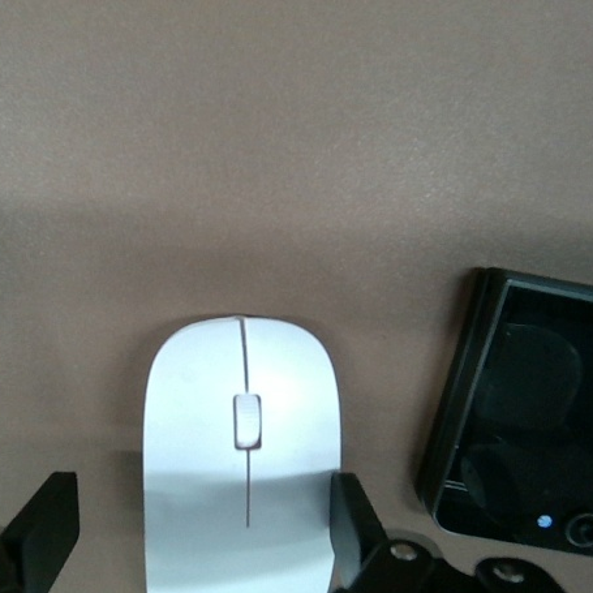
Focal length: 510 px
Which side of the phone at (544, 437), left or right as the camera sees it, would you poke so that it slides closer to the mouse at (243, 456)?
(1) right
(2) left
Answer: 1
To look directly at the phone at (544, 437), should a person sharing the camera's viewpoint turn left or right?
(1) right
(2) left
Answer: 1
